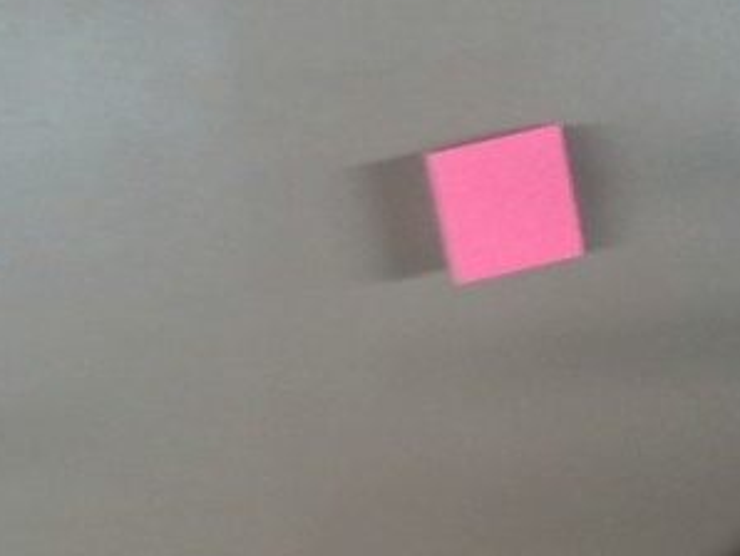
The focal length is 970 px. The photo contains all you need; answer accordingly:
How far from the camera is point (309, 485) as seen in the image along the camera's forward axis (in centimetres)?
51.7

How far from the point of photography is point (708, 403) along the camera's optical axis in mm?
511

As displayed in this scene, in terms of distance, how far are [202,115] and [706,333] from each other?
0.284 m

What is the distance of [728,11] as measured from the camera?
1.567 ft

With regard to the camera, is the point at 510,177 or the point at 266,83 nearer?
the point at 510,177

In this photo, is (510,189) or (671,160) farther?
(671,160)

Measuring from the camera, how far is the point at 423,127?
48.6 centimetres

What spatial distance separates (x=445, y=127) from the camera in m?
0.486

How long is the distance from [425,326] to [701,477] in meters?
0.175

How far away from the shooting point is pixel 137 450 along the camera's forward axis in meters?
0.513

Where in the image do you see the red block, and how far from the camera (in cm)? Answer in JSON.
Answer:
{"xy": [505, 204], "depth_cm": 43.3}

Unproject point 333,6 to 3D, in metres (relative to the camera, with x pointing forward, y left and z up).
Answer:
(0.476, 0.017, 0.132)

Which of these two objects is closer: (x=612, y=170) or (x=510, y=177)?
(x=510, y=177)

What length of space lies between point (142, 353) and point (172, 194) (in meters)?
0.085

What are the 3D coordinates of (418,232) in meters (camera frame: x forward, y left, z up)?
(0.495, -0.025, 0.023)

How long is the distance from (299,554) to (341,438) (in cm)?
7.2

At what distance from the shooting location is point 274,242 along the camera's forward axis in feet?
1.624

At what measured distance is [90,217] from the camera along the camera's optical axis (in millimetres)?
492
